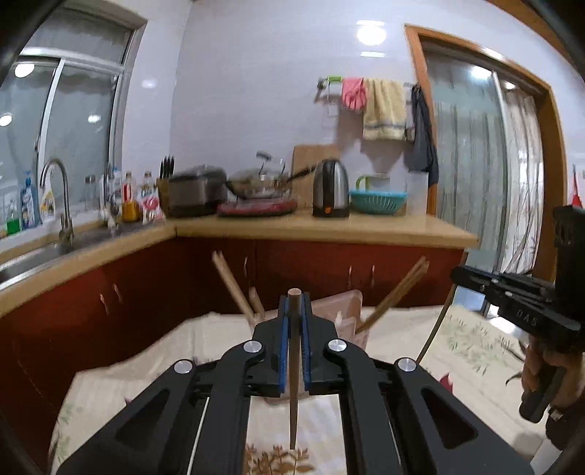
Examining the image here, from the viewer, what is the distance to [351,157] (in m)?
1.130

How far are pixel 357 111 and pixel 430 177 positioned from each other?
52.5 centimetres

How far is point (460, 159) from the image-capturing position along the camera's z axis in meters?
1.169

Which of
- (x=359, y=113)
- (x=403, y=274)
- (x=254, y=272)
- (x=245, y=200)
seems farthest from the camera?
(x=359, y=113)

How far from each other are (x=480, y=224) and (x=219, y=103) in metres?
2.044

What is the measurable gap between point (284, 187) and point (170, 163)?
68.0cm

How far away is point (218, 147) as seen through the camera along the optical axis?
128.7cm

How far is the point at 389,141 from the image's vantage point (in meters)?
1.053

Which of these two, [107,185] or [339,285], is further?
[107,185]

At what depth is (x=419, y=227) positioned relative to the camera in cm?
69.2

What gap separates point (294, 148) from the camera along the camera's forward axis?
116.7cm

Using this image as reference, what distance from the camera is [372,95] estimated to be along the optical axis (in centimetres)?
92.2

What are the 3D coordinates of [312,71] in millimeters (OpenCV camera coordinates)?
(112, -1031, 1032)

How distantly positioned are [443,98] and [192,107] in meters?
1.798

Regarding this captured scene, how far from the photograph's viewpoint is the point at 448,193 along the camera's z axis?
1258 millimetres

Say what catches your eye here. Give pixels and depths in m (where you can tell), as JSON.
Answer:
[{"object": "holder", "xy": [346, 311], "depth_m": 0.367}, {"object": "glass door", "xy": [475, 164]}, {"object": "wooden chopstick", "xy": [293, 384]}]

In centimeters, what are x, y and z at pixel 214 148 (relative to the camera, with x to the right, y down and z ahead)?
(-51.9, -63.1, 129.7)

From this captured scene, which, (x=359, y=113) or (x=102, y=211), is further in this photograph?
(x=359, y=113)
